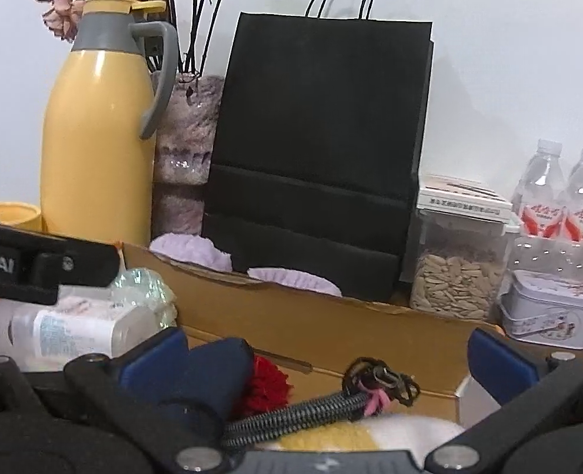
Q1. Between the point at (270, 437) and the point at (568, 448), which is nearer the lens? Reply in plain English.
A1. Closer: the point at (568, 448)

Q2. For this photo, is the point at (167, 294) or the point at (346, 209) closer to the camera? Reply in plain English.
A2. The point at (167, 294) is nearer.

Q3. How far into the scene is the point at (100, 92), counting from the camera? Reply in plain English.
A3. 407 millimetres.

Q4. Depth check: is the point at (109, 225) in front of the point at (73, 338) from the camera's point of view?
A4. No.

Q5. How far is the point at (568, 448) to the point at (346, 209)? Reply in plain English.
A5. Best guess: 444 millimetres.

